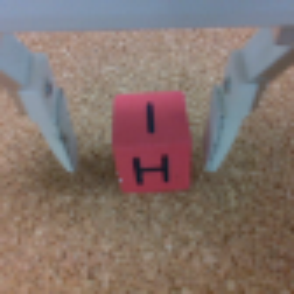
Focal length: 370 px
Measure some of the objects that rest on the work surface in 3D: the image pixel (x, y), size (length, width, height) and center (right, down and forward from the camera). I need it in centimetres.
red letter block: [152, 138], [3.7, 3.4, 3.9], [0.4, -0.1, 17.9] cm

